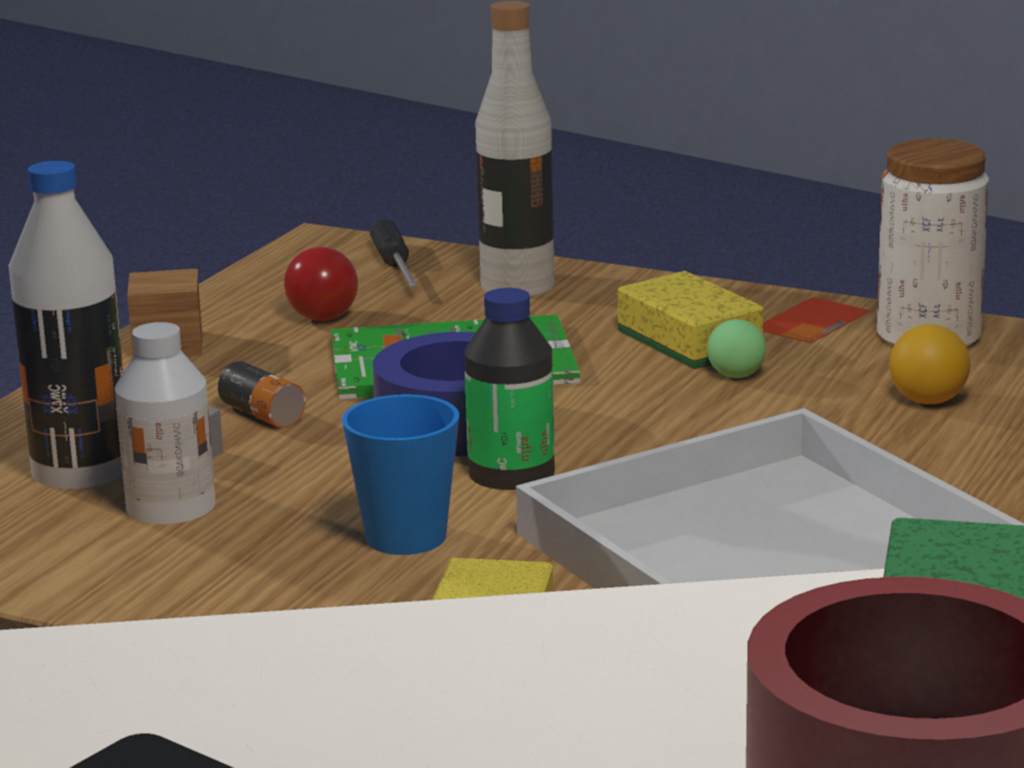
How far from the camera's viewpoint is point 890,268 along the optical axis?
180.8 centimetres

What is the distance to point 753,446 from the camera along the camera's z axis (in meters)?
1.620

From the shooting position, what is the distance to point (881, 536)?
5.004 feet

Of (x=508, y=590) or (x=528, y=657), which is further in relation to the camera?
(x=508, y=590)

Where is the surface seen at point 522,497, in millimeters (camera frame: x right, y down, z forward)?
(7, 71, 1531)

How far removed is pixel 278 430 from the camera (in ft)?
5.628

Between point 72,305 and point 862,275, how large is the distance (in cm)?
305.1

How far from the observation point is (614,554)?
1.445 m

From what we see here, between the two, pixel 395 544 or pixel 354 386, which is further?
pixel 354 386

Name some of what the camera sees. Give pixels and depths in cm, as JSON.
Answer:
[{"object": "ball", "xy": [736, 348], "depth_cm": 175.9}, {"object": "cube", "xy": [168, 304], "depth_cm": 183.6}]

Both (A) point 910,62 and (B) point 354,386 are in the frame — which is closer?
(B) point 354,386

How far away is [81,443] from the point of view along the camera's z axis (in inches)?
63.81

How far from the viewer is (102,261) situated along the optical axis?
1595 mm

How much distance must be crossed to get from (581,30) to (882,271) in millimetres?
3550

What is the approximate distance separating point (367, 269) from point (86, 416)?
0.459 meters

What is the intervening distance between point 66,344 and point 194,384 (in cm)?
9.8

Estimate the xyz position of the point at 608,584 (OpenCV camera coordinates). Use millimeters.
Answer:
(58, 120, 1459)

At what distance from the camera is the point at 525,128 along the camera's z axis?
1907 millimetres
